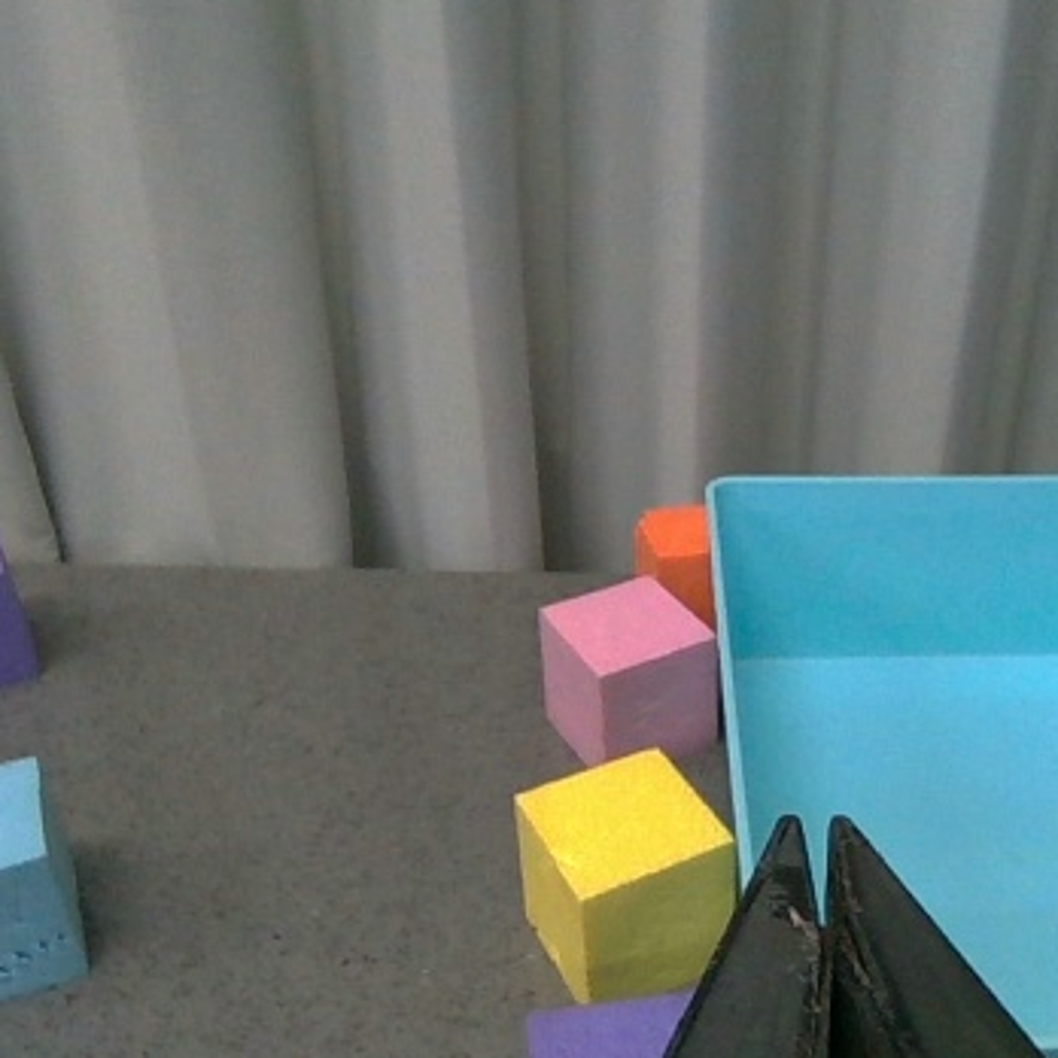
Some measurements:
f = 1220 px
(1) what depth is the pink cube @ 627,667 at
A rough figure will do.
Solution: 514 mm
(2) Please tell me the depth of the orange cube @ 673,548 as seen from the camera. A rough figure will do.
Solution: 605 mm
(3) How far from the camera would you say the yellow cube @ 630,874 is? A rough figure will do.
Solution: 407 mm
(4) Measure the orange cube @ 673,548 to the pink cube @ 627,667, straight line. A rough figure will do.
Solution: 107 mm
